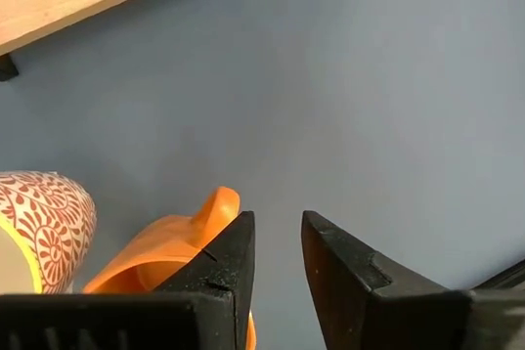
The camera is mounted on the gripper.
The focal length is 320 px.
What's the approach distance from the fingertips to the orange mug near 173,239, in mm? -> 49mm
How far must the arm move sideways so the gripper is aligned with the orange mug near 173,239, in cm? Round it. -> 5cm left
